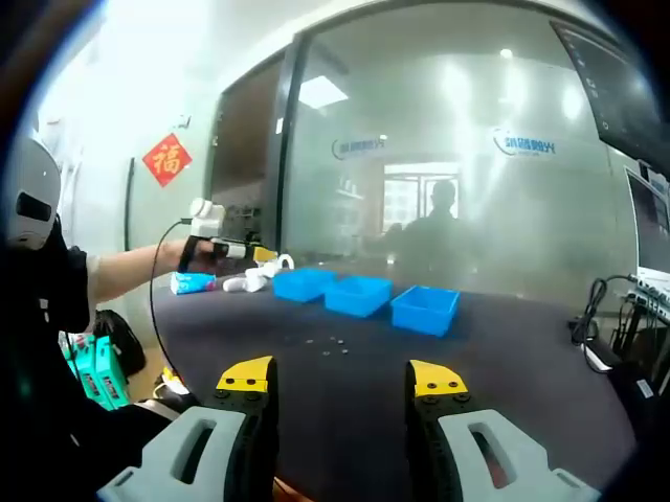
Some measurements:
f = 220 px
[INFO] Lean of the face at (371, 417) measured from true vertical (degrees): 90
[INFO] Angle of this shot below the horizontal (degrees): 6
